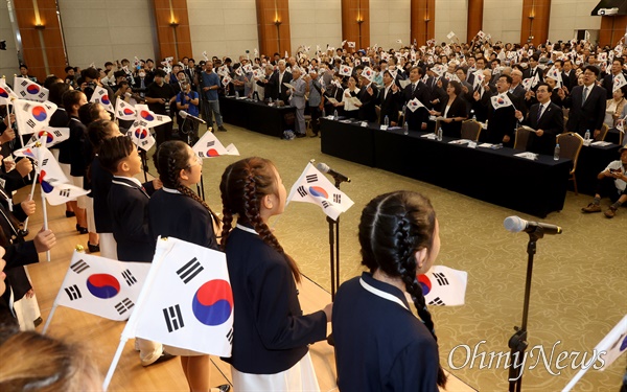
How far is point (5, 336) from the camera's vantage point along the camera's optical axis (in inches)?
42.3

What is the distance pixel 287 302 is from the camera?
196cm

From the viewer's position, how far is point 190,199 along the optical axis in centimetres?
289

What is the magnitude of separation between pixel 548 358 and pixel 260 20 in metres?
19.8

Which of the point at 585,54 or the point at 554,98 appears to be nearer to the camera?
the point at 554,98

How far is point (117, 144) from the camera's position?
3.47m

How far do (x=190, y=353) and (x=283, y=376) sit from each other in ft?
2.26

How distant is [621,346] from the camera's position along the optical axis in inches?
62.4

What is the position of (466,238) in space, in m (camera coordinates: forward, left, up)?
(5.93, -1.83, -0.51)

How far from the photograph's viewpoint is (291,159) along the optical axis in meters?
10.0

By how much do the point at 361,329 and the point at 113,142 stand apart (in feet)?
8.64

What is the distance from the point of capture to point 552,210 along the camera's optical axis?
255 inches

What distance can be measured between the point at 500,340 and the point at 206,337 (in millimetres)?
2954

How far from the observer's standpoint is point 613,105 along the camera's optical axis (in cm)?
849

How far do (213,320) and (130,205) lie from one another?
1802 millimetres

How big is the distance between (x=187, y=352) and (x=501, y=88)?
7.13 metres

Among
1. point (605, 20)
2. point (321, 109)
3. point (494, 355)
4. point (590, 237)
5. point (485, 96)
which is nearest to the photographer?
point (494, 355)

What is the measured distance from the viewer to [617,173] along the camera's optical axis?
20.5ft

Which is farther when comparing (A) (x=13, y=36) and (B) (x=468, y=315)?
(A) (x=13, y=36)

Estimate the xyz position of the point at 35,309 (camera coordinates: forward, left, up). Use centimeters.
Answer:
(410, 230, -94)

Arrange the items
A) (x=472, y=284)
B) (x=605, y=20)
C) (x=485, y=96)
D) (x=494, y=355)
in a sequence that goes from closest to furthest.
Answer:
(x=494, y=355)
(x=472, y=284)
(x=485, y=96)
(x=605, y=20)

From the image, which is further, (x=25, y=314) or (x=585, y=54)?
(x=585, y=54)

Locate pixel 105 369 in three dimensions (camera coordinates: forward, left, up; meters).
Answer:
(3.48, 1.46, -1.22)
